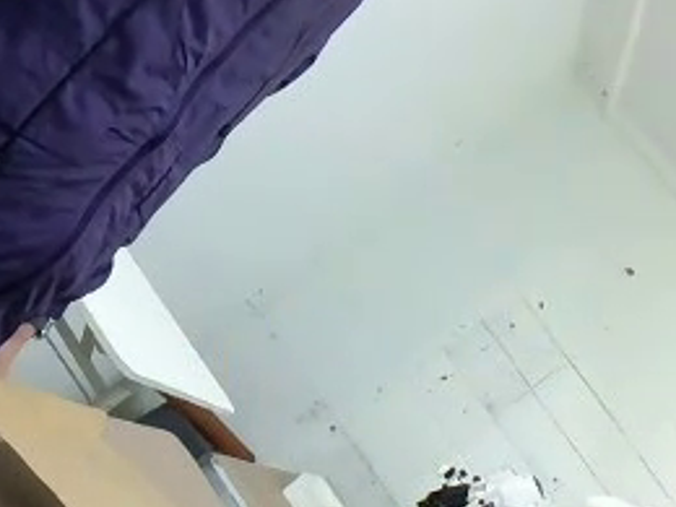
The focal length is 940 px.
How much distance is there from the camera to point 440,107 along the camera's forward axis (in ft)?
11.19

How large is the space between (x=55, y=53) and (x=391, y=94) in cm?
255.2

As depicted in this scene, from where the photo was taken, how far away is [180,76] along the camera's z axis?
740 millimetres

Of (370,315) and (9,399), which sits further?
(370,315)

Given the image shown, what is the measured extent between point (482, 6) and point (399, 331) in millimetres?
1291

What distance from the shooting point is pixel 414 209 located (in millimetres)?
3742

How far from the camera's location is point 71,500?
1.949 feet

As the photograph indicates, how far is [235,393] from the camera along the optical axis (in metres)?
3.67

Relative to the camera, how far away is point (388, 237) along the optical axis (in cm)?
372.8

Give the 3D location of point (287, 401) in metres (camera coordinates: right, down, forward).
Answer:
(-0.194, 0.573, 3.632)

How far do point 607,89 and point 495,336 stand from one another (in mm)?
1105

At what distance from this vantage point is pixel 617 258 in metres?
3.58

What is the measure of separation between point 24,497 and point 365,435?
291.0cm

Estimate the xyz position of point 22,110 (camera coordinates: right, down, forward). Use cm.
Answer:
(-23.2, -11.1, 67.3)

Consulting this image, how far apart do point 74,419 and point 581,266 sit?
3.08 m

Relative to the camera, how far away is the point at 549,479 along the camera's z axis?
341.9 centimetres

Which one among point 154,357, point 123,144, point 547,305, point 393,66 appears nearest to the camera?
point 123,144

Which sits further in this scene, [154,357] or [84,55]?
[154,357]

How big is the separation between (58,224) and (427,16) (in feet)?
7.58

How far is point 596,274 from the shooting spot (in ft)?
11.74

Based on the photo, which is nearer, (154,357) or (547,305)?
(154,357)

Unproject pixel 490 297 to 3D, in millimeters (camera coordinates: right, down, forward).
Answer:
(587, 161, 3613)

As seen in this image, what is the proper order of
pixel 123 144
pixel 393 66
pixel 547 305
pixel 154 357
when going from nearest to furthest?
pixel 123 144
pixel 154 357
pixel 393 66
pixel 547 305
